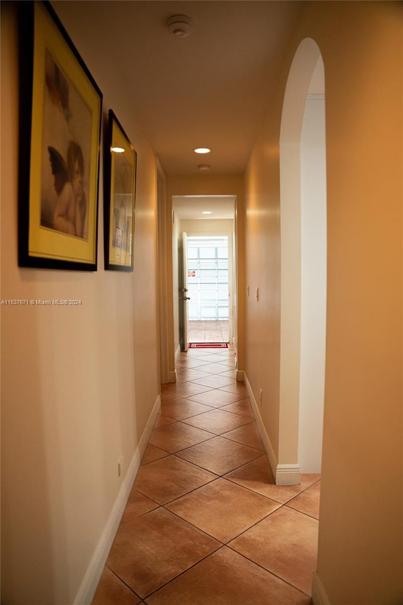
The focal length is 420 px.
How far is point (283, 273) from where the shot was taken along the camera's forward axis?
2605 mm

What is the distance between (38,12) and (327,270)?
1.20 m

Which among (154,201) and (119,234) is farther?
(154,201)

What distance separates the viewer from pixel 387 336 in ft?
3.42

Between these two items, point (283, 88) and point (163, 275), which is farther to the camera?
point (163, 275)

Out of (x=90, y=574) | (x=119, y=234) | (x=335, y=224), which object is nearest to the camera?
(x=335, y=224)

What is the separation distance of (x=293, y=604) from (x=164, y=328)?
3653 mm

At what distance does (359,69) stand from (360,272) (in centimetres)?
57

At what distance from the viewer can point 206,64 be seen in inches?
90.6

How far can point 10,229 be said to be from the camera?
42.4 inches

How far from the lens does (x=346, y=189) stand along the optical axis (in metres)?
1.33

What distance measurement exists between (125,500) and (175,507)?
11.8 inches

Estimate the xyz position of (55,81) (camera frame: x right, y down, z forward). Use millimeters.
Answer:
(-445, -670, 1268)

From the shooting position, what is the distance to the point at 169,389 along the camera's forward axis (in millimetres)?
4988

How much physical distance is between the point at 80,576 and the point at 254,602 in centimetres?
72

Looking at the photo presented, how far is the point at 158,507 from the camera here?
2475mm

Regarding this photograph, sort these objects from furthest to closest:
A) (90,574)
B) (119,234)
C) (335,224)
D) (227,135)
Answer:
(227,135), (119,234), (90,574), (335,224)

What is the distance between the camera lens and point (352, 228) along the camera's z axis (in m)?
1.28

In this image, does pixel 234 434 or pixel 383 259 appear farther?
pixel 234 434

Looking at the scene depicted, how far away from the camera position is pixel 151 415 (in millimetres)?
3662

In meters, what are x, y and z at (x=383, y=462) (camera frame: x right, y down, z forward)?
(0.47, 0.41, 1.07)

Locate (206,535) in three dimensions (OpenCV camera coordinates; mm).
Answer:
(25, 1227, 2201)

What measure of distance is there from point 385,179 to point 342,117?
0.42m
